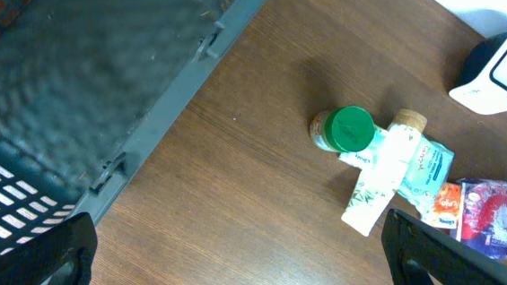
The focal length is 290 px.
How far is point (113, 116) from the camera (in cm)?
41.0
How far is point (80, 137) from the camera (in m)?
0.403
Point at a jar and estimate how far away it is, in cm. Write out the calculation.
Pixel: (343, 129)
Endpoints: (310, 129), (374, 129)
Span in pixels = 374 - 310 = 64 px
True span ~ 9.5 cm
Distance from the camera = focal length * true span / span in pixels = 290 * 9.5 / 64 = 43.0 cm
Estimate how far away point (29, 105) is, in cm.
39.3
